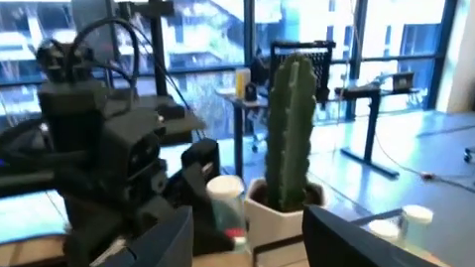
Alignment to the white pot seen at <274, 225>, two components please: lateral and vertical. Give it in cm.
6.5 centimeters to the right / 20.1 centimeters down
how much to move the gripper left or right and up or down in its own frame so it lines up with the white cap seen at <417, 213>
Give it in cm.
18.5 centimeters to the right / 10.6 centimeters down
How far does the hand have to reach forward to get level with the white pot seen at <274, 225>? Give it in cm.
32.0 centimeters
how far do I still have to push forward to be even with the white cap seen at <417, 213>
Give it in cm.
18.7 centimeters
